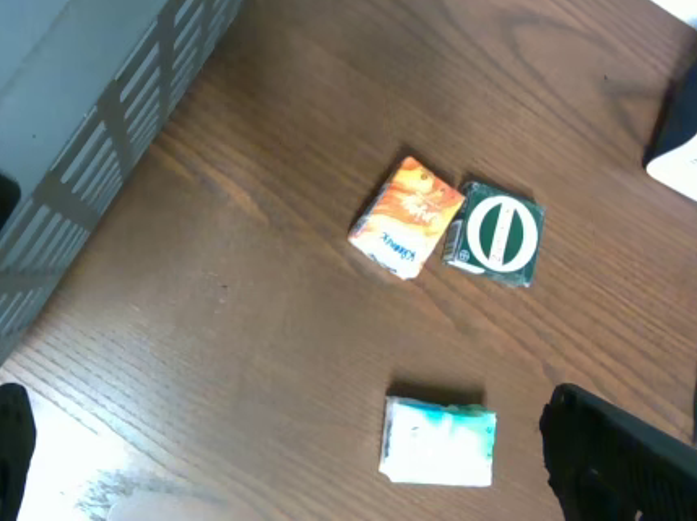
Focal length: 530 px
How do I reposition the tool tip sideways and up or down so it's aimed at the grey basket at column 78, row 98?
Move 6.8 cm to the left and 3.5 cm up to align with the grey basket.
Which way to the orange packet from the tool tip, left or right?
I'd say right.
